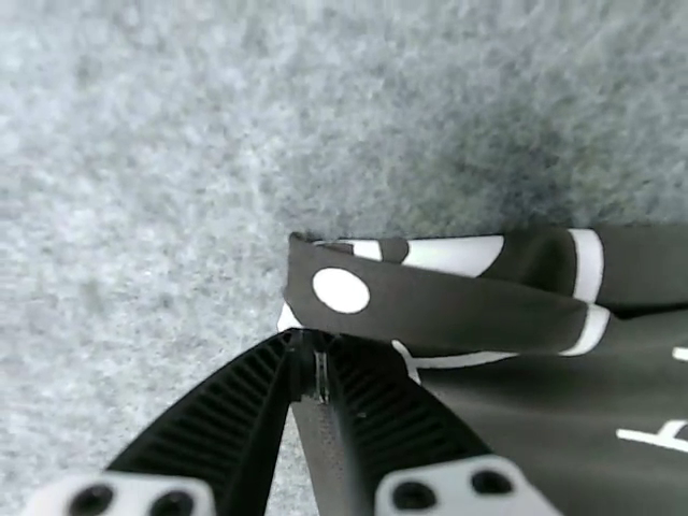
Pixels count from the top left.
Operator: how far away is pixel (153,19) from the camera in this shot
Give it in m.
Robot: Maybe 0.081 m.
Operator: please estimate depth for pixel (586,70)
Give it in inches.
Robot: Pixel (586,70) sits about 3.4 in away.
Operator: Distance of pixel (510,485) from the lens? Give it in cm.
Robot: Close to 7.6 cm.
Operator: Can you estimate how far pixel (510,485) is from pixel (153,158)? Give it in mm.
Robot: Roughly 84 mm in a straight line.
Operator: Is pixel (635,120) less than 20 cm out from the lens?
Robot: Yes.
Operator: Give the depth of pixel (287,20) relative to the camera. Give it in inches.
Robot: I'd estimate 3.2 in.
